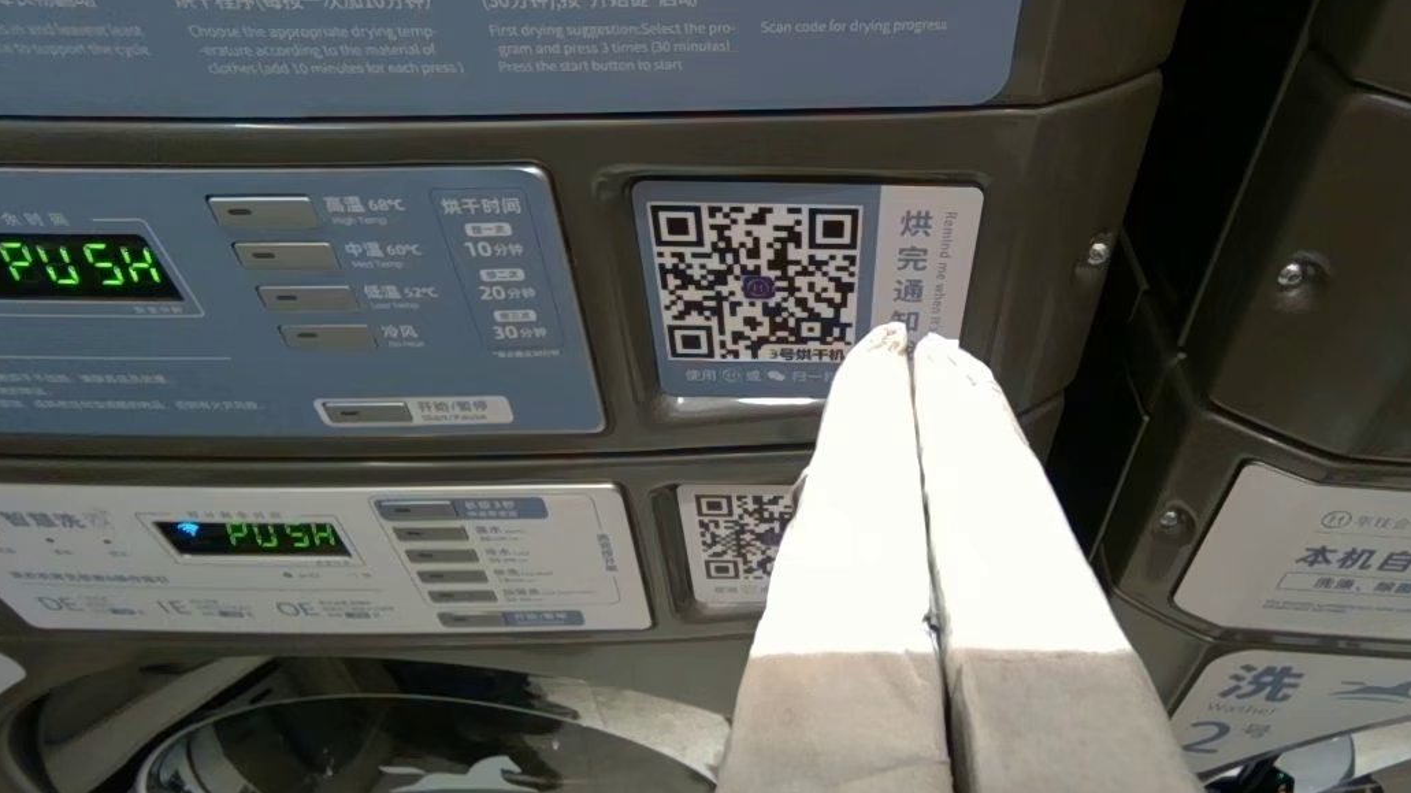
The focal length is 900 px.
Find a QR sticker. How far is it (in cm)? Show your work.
Location: (756, 259)
Edge pixels: (657, 281), (857, 281)
Apparent size = 857 − 657 = 200 px
Real size ≈ 6.0 cm
Depth = focal length × real size / apparent size = 900 × 6.0 / 200 = 27.0 cm
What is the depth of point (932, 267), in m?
0.269
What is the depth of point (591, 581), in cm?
37.9
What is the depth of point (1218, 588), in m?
0.405
